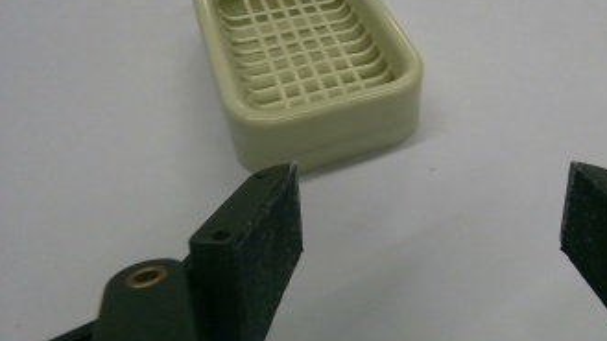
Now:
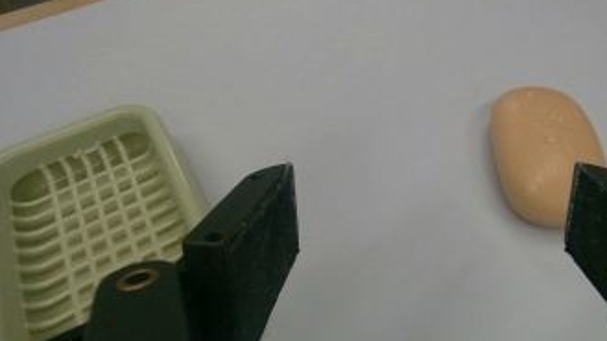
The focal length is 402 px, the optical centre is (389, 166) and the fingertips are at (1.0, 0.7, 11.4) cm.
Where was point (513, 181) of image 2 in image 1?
out of view
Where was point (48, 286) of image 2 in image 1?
[263, 92]
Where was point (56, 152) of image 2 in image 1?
out of view
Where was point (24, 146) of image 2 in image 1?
out of view
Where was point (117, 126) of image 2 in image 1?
out of view
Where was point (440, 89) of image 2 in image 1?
[600, 6]
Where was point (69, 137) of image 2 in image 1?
out of view
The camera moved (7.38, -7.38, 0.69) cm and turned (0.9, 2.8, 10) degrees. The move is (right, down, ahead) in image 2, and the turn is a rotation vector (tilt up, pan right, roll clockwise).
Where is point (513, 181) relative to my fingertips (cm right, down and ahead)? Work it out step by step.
In image 1: out of view, so can't triangulate
Depth by eye ≈ 20.1 cm
Right of the camera = (x - centre x) × depth / focal length = (513 - 389) × 20.1 / 402 = 6.2 cm
Down from the camera = (y - centre y) × depth / focal length = (181 - 166) × 20.1 / 402 = 0.8 cm
From the fingertips = (right, down, depth) - fingertips = (6.2, 0.8, 20.1) - (1.0, 0.7, 11.4) = (5.2, 0.1, 8.7) cm
Between the fingers? no
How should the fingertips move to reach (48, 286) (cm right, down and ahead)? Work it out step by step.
In image 1: (263, 92)
Lens distortion: small
With the camera's turn undone = (263, 92) rotated by (-0.9, -2.8, -10) degrees = (231, 122)
Parallax in x = 231 - 48 = 183 px
Pixels from centre = 231 - 389 = -158 px
Depth = (focal length × move right - pixels from centre × move ahead) / parallax = (402 × 7.38 - (-158) × 0.69) / 183 = (2966.76 - (-109.02)) / 183 = 3075.78 / 183 = 16.8 cm
Right of the camera ≈ -14.4 cm
Down from the camera ≈ 5.1 cm
From the fingertips = (right, down, depth) - fingertips = (-14.4, 5.1, 16.8) - (1.0, 0.7, 11.4) = (-15.4, 4.4, 5.4) cm
Between the fingers? no
